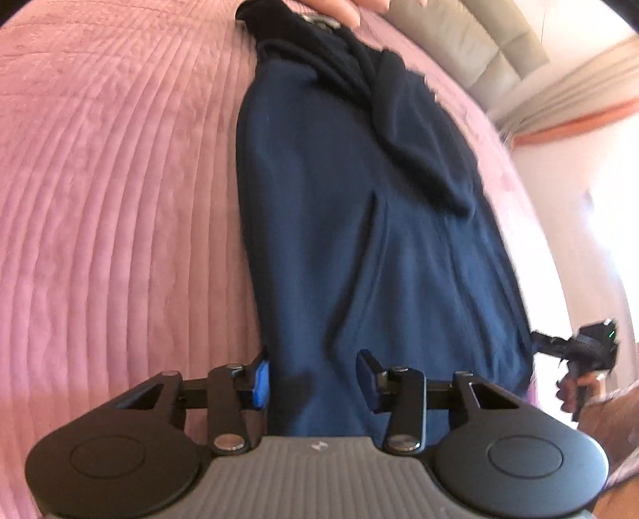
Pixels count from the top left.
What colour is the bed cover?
The bed cover is pink.
From this vantage point, how far off is the sleeve at (x=403, y=120), in centimeters? Digits only.
34.0
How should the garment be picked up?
Pinch a fold of the fabric gently and lift it slowly so it doesn't snag on the bed cover.
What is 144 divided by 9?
It's 16.
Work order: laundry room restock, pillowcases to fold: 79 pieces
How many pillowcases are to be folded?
The work order lists 79 pieces.
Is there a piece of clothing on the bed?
Yes, there is.
